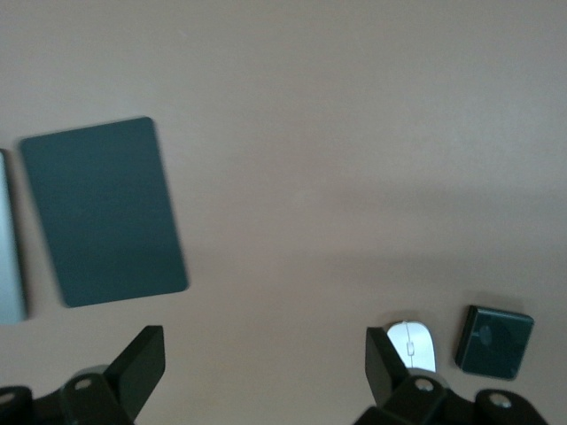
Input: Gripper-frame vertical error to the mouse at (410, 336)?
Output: down: 4.0 in
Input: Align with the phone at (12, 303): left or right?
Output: left
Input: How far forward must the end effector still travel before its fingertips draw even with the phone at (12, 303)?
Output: 9.4 in
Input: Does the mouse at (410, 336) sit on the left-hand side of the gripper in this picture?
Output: no
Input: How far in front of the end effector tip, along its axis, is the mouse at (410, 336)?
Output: 9.2 in
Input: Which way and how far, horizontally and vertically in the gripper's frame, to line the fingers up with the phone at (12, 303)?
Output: left: 12.5 in / down: 2.5 in
